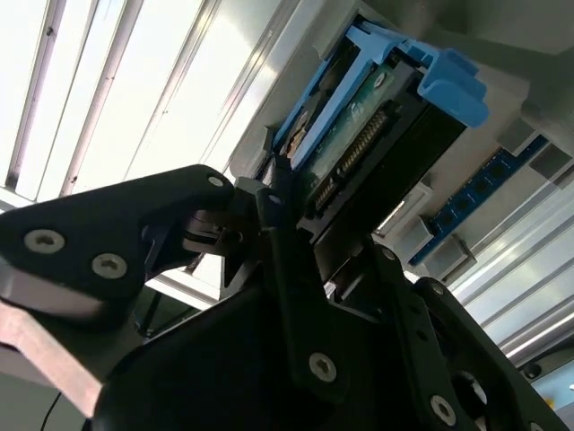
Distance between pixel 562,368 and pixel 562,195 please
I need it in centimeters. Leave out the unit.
18.3
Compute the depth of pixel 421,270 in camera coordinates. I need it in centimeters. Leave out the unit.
30.9
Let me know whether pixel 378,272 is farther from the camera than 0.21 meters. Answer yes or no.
No
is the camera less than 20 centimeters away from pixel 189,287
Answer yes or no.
No
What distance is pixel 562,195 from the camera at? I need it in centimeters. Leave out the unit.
27.8
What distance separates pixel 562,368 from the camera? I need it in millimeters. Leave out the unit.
341
